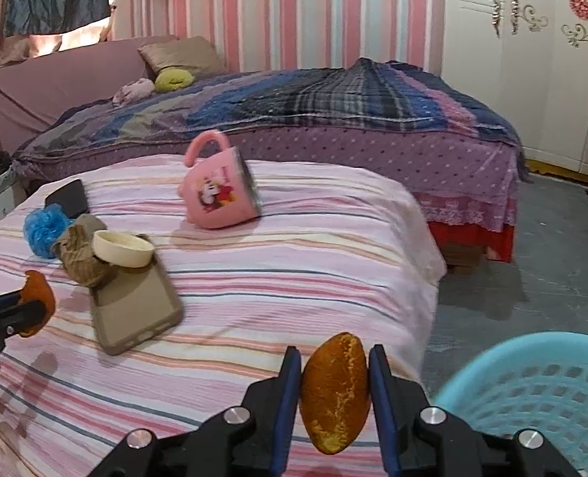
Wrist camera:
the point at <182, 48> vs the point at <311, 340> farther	The point at <182, 48>
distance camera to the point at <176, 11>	2.46 m
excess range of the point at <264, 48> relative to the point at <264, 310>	2.32 m
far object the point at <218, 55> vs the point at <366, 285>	The point at <218, 55>
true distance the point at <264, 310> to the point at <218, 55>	3.07 m
